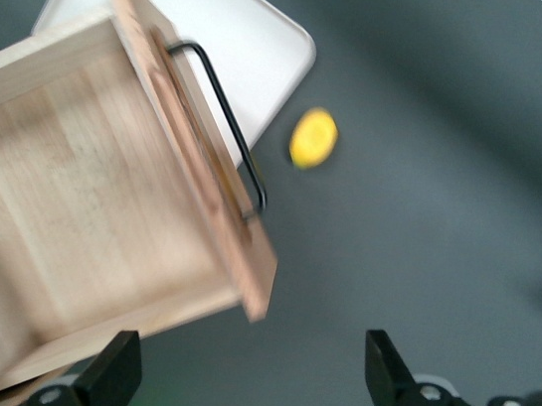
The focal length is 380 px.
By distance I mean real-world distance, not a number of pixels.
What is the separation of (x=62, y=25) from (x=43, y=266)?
238mm

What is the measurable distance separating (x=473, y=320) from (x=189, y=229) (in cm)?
50.0

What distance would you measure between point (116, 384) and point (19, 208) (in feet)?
1.115

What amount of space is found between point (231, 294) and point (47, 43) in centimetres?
25.0

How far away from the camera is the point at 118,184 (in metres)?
0.374

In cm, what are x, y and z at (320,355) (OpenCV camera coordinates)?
(8.4, 26.1, 64.8)

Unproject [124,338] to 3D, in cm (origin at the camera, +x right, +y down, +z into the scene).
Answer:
(-5.0, 4.7, 13.1)

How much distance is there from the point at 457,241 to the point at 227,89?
42.8 centimetres

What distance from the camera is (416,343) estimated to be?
62.8 cm

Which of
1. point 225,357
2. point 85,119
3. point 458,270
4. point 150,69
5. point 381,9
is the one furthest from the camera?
point 225,357

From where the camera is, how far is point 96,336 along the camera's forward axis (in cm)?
36.8

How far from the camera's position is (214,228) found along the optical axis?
268mm

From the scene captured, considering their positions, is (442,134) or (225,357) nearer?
(442,134)

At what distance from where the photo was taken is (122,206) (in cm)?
37.7

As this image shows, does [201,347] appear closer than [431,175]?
No

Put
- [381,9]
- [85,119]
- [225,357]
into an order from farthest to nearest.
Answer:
[225,357]
[381,9]
[85,119]

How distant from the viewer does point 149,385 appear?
2.266 ft

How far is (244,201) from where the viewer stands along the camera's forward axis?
1.317 ft

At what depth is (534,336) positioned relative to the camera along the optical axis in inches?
23.90

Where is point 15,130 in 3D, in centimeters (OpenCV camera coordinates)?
(-24.9, -7.1, 37.1)

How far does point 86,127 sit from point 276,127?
29.5cm

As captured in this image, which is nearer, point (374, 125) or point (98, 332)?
point (98, 332)

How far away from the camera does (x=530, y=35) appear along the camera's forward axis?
1.755 feet
